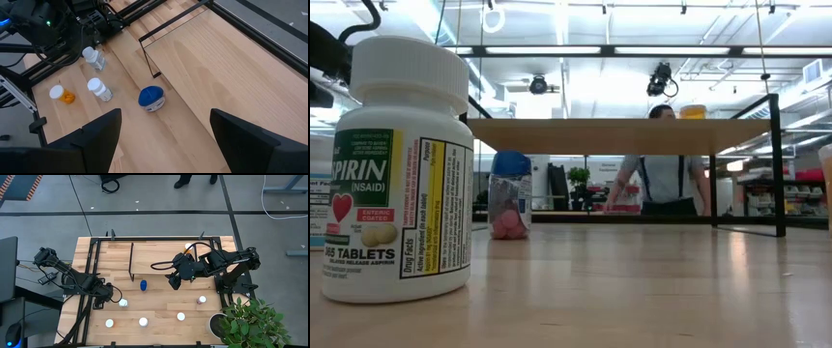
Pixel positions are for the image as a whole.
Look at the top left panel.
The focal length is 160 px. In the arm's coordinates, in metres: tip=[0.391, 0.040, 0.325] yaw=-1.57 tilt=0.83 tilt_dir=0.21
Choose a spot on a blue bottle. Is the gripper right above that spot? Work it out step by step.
Blue bottle: pixel (151, 97)
Where the gripper would land: (185, 149)
Gap right in the image ≈ -0.069 m
Gap up in the image ≈ 0.114 m
Image right, in the arm's axes = (cos(yaw), sin(yaw)) = (cos(-1.57), sin(-1.57)) = (0.001, -1.000)
Image up, in the arm's axes = (-sin(yaw), cos(yaw)) = (1.000, 0.001)
Move = gap right × image right + gap up × image up = -0.069 × (0.001, -1.000) + 0.114 × (1.000, 0.001) = (0.114, 0.069) m
Target = tip + move = (0.391, 0.040) + (0.114, 0.069) = (0.505, 0.109) m
Distance to move = √(0.114² + 0.069²) = 0.133 m
Lined up (within 0.02 m)? 0.133 ≥ 0.02, so no
